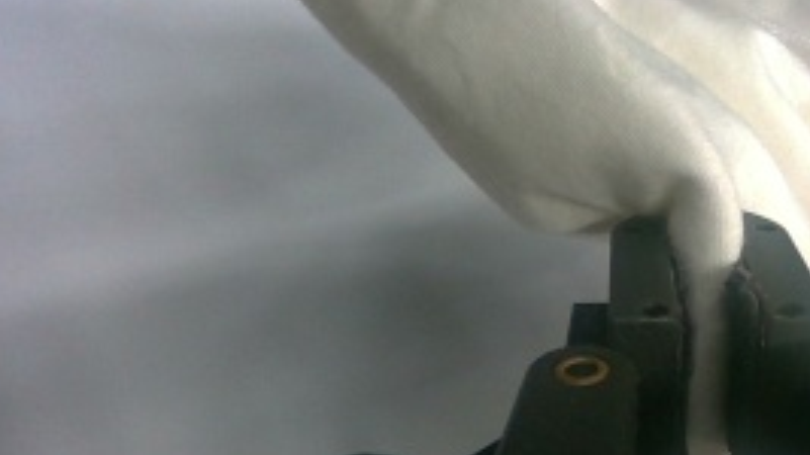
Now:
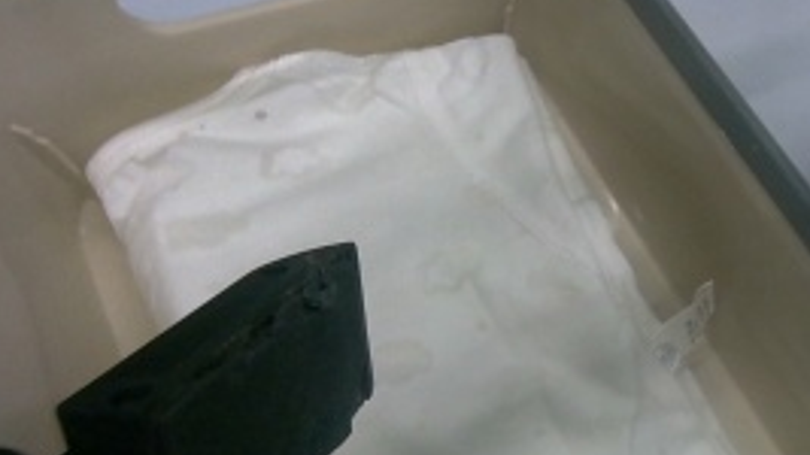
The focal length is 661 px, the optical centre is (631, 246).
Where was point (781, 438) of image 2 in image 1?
out of view
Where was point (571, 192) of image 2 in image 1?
out of view
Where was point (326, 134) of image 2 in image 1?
out of view
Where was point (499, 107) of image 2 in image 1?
out of view
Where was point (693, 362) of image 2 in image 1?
out of view
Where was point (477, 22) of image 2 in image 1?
out of view
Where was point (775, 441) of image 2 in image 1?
out of view
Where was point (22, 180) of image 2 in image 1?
out of view
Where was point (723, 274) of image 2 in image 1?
out of view
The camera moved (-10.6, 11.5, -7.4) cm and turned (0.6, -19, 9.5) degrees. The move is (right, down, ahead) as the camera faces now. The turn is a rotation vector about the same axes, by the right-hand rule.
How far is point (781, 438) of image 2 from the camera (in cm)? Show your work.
Same point in image 1: out of view, so can't triangulate
Estimated depth ≈ 23.2 cm
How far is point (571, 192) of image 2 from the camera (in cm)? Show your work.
Same point in image 1: out of view, so can't triangulate
Estimated depth ≈ 21.8 cm
